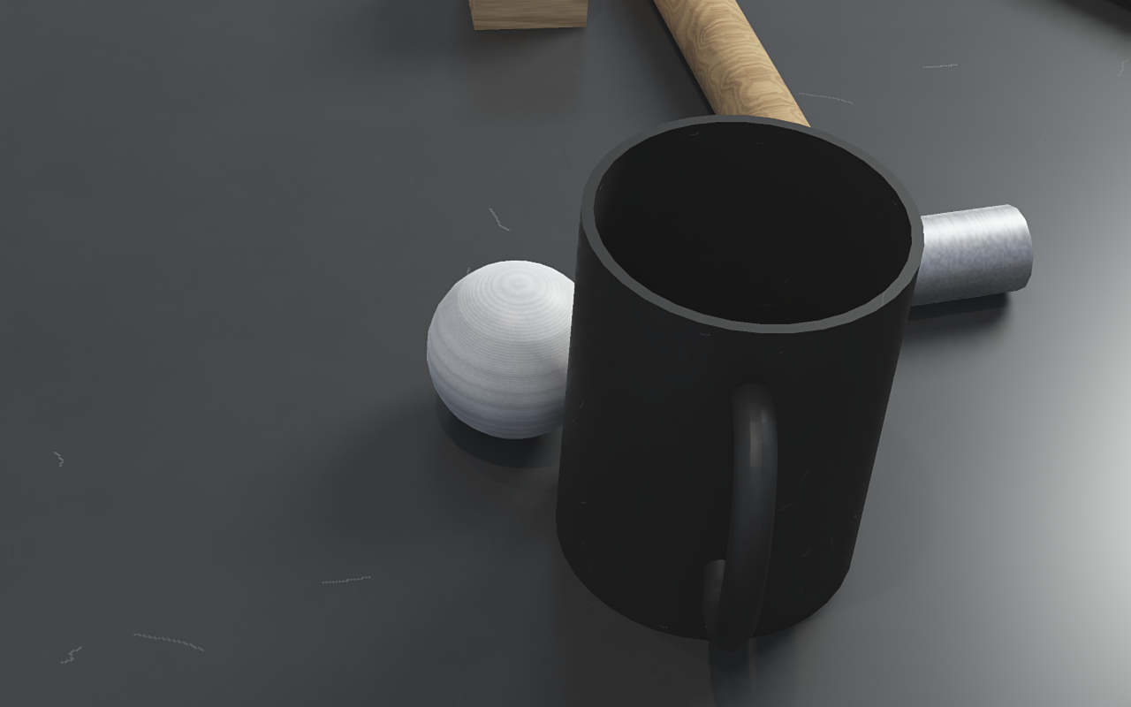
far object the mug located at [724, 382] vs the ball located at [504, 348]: the ball
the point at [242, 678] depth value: 0.515 meters
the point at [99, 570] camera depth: 0.538 meters
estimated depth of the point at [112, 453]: 0.569 meters
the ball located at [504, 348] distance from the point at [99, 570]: 0.121 meters
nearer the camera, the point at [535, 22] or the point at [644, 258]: the point at [644, 258]
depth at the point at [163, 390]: 0.588 meters
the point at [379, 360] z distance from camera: 0.603 meters
